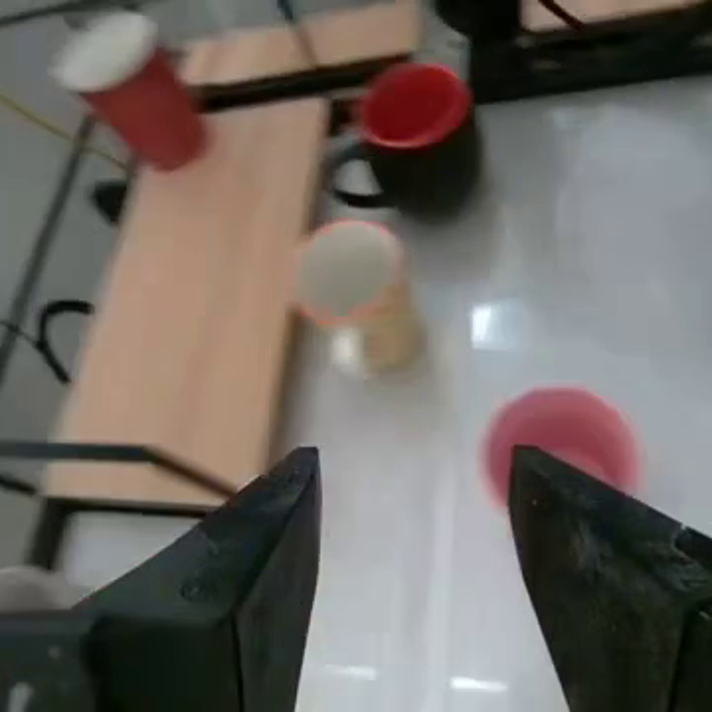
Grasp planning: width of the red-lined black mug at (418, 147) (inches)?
I'd say 3.9 in.
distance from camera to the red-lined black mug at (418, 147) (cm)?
I'd say 48.2 cm.
